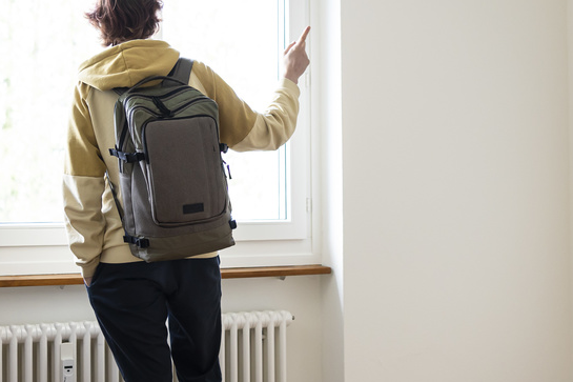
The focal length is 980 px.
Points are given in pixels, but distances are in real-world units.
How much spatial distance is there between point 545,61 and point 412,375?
4.65 feet

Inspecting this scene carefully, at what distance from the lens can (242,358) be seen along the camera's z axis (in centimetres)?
348

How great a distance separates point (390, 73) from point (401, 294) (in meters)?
0.84

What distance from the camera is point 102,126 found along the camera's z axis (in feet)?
9.01

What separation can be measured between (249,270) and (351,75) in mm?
815

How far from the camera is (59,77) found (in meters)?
3.30

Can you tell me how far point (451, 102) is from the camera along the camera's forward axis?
3.85 meters

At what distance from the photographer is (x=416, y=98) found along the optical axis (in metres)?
3.77

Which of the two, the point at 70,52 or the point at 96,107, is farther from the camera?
the point at 70,52

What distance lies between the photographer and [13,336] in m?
3.06

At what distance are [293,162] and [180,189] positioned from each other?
114cm

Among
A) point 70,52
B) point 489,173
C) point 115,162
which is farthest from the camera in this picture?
point 489,173

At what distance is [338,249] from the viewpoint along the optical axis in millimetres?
3606

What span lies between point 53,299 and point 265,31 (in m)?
1.26

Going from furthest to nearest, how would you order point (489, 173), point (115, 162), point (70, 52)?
1. point (489, 173)
2. point (70, 52)
3. point (115, 162)

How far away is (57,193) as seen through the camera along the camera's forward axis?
3279 mm

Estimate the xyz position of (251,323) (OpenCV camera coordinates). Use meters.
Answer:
(-0.12, 0.47, 3.47)

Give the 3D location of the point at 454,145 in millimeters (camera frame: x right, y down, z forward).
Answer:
(661, -177, 3851)

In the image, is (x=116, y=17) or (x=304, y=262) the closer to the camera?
(x=116, y=17)

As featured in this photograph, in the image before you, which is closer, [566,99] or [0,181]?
[0,181]

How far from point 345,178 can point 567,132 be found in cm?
111

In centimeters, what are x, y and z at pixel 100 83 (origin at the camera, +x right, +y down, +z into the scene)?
(-51, -29, 270)

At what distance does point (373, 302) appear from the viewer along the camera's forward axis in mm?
3645
